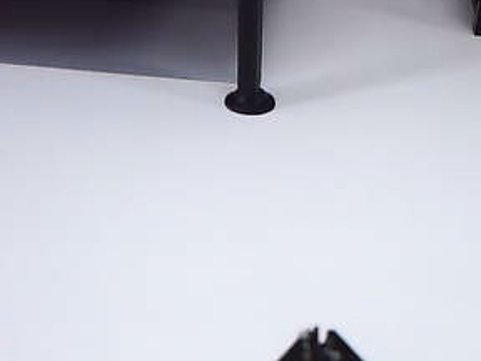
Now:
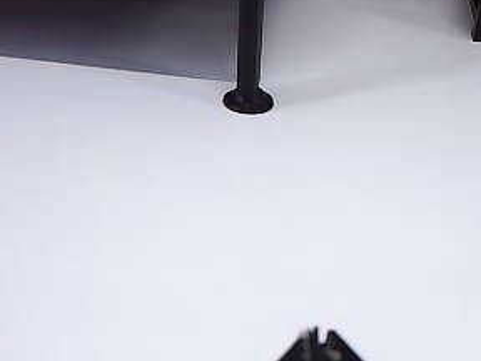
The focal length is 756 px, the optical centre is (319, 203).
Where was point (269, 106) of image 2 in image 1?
[271, 106]
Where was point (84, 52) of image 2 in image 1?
[84, 57]
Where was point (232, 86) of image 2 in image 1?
[233, 87]
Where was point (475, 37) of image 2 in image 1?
[476, 31]
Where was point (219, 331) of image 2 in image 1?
[224, 334]
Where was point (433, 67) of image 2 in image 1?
[434, 63]
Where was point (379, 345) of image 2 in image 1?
[385, 343]
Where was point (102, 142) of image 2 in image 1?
[104, 147]
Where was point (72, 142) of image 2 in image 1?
[74, 148]
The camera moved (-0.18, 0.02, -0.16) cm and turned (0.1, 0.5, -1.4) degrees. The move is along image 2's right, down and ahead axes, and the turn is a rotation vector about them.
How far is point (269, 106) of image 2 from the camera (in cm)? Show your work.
Same point in image 1: (271, 106)
Lens distortion: small
Without the rotation = (271, 106) rotated by (-0.1, -0.5, 1.4) degrees = (267, 106)
Disparity in x = 267 - 269 = -2 px, too small to triangulate
Depth ≈ 43.7 cm
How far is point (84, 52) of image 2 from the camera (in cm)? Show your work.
Same point in image 1: (84, 57)
Lens distortion: small
Without the rotation = (84, 57) rotated by (-0.1, -0.5, 1.4) degrees = (80, 52)
Disparity in x = 80 - 84 = -4 px, too small to triangulate
Depth ≈ 47.4 cm
